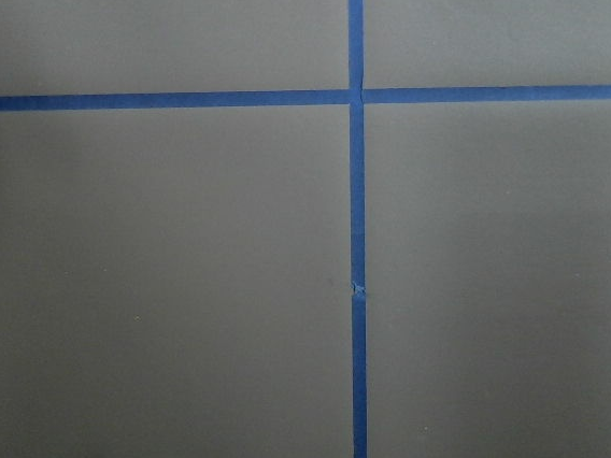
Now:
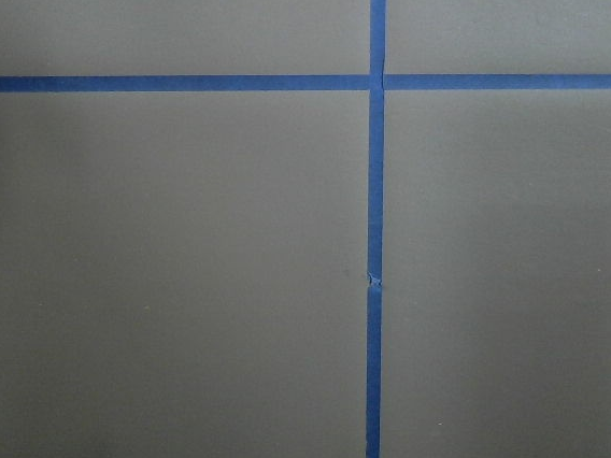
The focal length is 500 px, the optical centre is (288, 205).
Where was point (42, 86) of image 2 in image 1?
[33, 105]
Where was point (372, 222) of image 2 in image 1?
[355, 231]
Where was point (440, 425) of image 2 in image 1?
[425, 428]
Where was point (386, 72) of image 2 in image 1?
[365, 87]
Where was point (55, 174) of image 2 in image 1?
[46, 190]
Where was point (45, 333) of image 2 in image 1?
[39, 344]
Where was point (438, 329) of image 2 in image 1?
[421, 335]
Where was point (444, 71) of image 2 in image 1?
[421, 85]
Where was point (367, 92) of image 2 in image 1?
[347, 106]
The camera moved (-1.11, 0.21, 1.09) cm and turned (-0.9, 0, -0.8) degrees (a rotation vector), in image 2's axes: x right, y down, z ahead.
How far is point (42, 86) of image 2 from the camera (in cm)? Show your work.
In image 1: (33, 105)
Lens distortion: small
Corrected for the turn = (33, 105) rotated by (0.9, 0, 0.8) degrees = (34, 93)
Shift in x = 34 − 42 = -8 px, too small to triangulate
Depth by eye ≈ 32.3 cm
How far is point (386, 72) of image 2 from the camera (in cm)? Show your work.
In image 1: (365, 87)
Lens distortion: small
Corrected for the turn = (365, 87) rotated by (0.9, 0, 0.8) degrees = (367, 80)
Shift in x = 367 − 386 = -19 px
Pixels from centre = 367 − 288 = 79 px
Depth = (focal length × move right − pixels from centre × move ahead) ÷ shift = (500 × (-1.11) − 79 × 1.09) ÷ (-19) = (-555 − 86.11) ÷ (-19) = -641.11 ÷ (-19) = 33.7 cm
